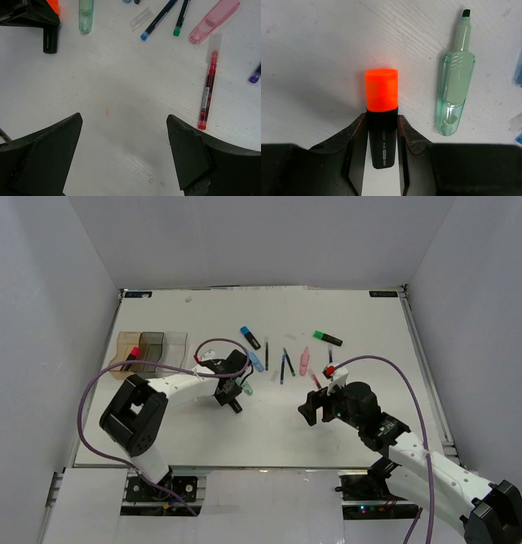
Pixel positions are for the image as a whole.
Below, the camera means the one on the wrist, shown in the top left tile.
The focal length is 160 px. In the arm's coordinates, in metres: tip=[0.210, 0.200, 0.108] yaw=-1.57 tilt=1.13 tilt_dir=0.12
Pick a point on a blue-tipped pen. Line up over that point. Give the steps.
Blue-tipped pen: at (159, 18)
Spot straight below the gripper: (140, 125)
Gap right in the image ≈ 0.033 m
Gap up in the image ≈ 0.169 m
Image right, in the arm's axes = (cos(yaw), sin(yaw)) = (cos(-1.57), sin(-1.57)) = (0.001, -1.000)
Image up, in the arm's axes = (-sin(yaw), cos(yaw)) = (1.000, 0.001)
Move = gap right × image right + gap up × image up = 0.033 × (0.001, -1.000) + 0.169 × (1.000, 0.001) = (0.169, -0.033) m
New position = tip + move = (0.210, 0.200) + (0.169, -0.033) = (0.379, 0.167) m
Distance to move = √(0.169² + (-0.033)²) = 0.172 m
Lined up to begin with (within 0.02 m)? 0.172 ≥ 0.02, so no
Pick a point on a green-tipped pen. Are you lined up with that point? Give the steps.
Green-tipped pen: at (181, 18)
Spot straight below the gripper: (140, 125)
Gap right in the image ≈ 0.066 m
Gap up in the image ≈ 0.162 m
Image right, in the arm's axes = (cos(yaw), sin(yaw)) = (cos(-1.57), sin(-1.57)) = (0.001, -1.000)
Image up, in the arm's axes = (-sin(yaw), cos(yaw)) = (1.000, 0.001)
Move = gap right × image right + gap up × image up = 0.066 × (0.001, -1.000) + 0.162 × (1.000, 0.001) = (0.162, -0.066) m
New position = tip + move = (0.210, 0.200) + (0.162, -0.066) = (0.372, 0.134) m
Distance to move = √(0.162² + (-0.066)²) = 0.175 m
Lined up (within 0.02 m)? 0.175 ≥ 0.02, so no
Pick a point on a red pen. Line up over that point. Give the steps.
Red pen: at (207, 92)
Spot straight below the gripper: (140, 125)
Gap right in the image ≈ 0.094 m
Gap up in the image ≈ 0.044 m
Image right, in the arm's axes = (cos(yaw), sin(yaw)) = (cos(-1.57), sin(-1.57)) = (0.001, -1.000)
Image up, in the arm's axes = (-sin(yaw), cos(yaw)) = (1.000, 0.001)
Move = gap right × image right + gap up × image up = 0.094 × (0.001, -1.000) + 0.044 × (1.000, 0.001) = (0.044, -0.094) m
New position = tip + move = (0.210, 0.200) + (0.044, -0.094) = (0.254, 0.106) m
Distance to move = √(0.044² + (-0.094)²) = 0.104 m
Lined up to begin with (within 0.02 m)? 0.104 ≥ 0.02, so no
